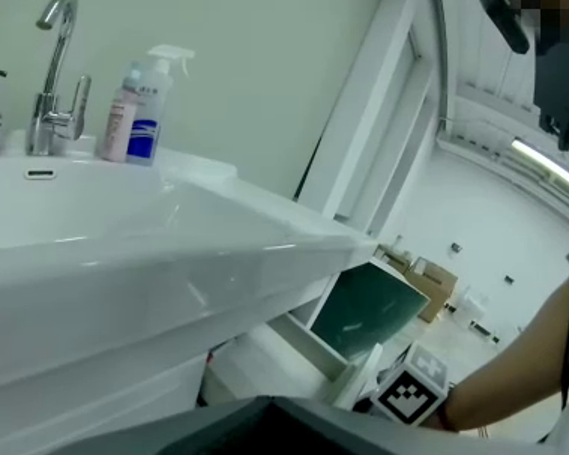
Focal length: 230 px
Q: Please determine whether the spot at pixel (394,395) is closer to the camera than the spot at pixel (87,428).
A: no
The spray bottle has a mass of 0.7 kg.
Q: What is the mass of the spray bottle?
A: The spray bottle has a mass of 0.7 kg.
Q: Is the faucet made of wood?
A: No, it's shiny metal.
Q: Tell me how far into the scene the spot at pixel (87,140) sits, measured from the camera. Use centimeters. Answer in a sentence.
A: Looking through the camera, the spot at pixel (87,140) is about 37.4 cm away.
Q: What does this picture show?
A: A tilted view of a white sink with a metal tap and two bottles, with an open drawer below, a person's arm by a cube with a black-and-white marker, and cardboard boxes in the background.
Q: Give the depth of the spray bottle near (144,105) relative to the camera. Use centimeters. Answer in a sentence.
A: The camera sees the spray bottle near (144,105) at a depth of 38.6 cm.
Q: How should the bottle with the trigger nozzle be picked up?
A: Grip its body, avoiding the trigger.
